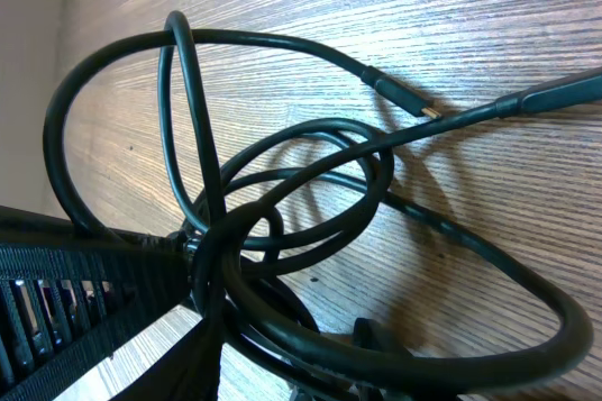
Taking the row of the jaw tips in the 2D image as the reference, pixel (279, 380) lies below it.
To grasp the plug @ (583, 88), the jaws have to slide right.
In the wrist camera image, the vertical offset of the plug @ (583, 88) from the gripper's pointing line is 5.8 cm up.
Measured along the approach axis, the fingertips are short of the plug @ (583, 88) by 3.6 cm.
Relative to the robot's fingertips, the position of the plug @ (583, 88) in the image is higher.
